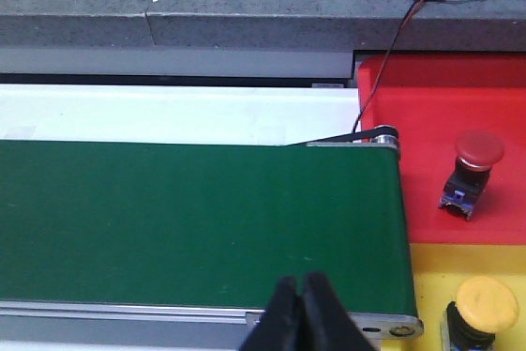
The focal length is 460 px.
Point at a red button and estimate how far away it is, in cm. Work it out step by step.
Pixel: (480, 148)
Edge pixels: (456, 148), (503, 148)
Apparent size = 503 - 456 = 47 px
True size ≈ 3.6 cm
Depth = focal length · true size / apparent size = 460 · 3.6 / 47 = 35.2 cm
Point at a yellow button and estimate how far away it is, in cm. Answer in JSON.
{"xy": [486, 303], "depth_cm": 29.1}
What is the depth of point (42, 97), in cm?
55.2
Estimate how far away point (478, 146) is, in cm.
37.1
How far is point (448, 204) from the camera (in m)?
0.415
